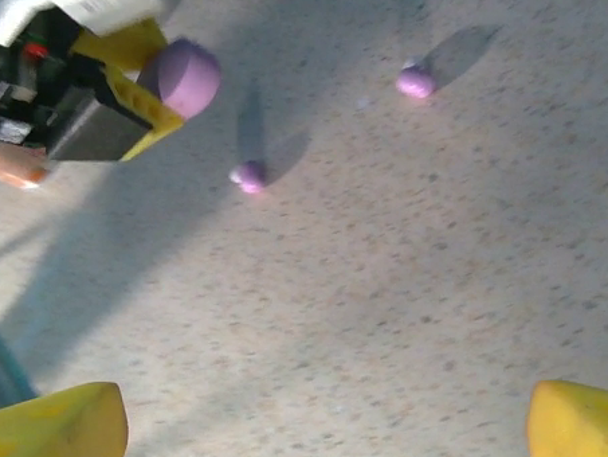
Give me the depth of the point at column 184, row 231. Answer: Estimated at 363 mm.
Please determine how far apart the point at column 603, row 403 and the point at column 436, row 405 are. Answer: Roughly 167 mm.
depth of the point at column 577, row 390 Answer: I'd estimate 82 mm.
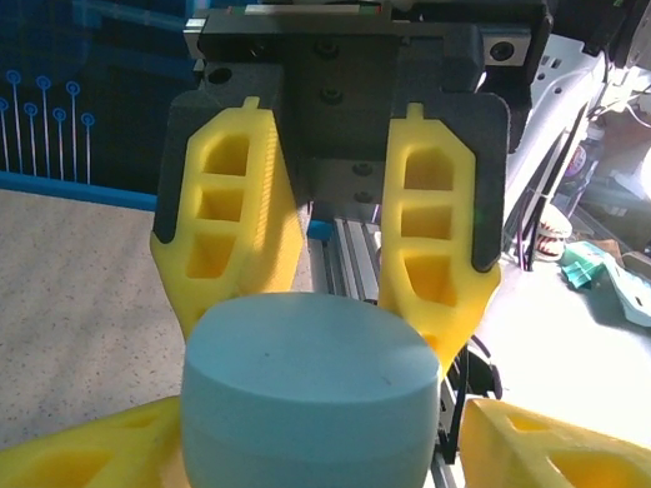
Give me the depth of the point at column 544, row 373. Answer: Estimated at 544 mm.
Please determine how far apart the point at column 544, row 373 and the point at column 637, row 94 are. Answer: Roughly 428 mm.
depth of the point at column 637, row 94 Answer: I'd estimate 680 mm.
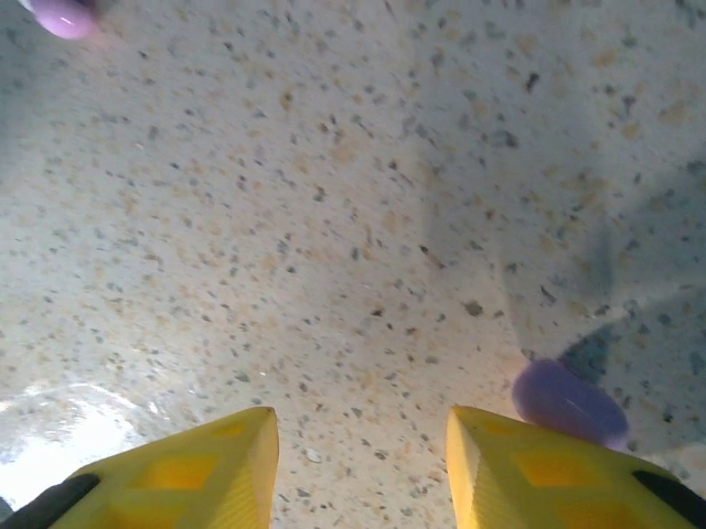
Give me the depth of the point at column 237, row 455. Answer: Estimated at 69 mm.
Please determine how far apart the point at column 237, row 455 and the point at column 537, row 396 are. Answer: Roughly 62 mm.
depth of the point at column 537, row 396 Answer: I'd estimate 91 mm.
